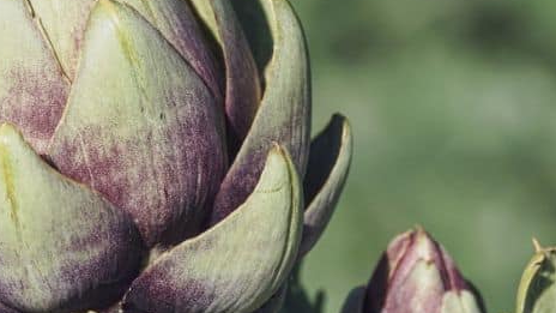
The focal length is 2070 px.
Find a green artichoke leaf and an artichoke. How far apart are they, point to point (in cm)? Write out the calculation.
Green artichoke leaf: pixel (140, 126), depth ≈ 39.4 cm
Artichoke: pixel (64, 158), depth ≈ 39.5 cm
Offset across the image ≈ 1.6 cm
Depth offset = 39.5 - 39.4 = 0.1 cm
Total distance = √(offset across the image² + depth offset²) = √(1.6² + 0.1²) = 1.6 cm
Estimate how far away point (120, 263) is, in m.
0.400
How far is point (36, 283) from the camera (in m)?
0.393
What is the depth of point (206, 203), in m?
0.407
